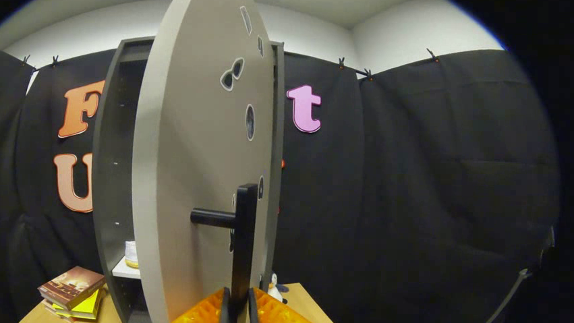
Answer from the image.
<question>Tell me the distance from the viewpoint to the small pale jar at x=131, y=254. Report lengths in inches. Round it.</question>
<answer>approximately 15 inches</answer>
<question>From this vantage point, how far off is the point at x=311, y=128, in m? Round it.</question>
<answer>approximately 1.12 meters</answer>
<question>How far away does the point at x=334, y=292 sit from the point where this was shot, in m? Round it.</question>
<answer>approximately 1.11 meters</answer>
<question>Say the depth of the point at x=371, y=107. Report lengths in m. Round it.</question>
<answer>approximately 1.19 meters</answer>
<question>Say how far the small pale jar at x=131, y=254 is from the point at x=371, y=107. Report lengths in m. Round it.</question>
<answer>approximately 1.33 meters</answer>
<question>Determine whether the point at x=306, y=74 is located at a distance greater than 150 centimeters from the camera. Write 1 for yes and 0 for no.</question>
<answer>0</answer>
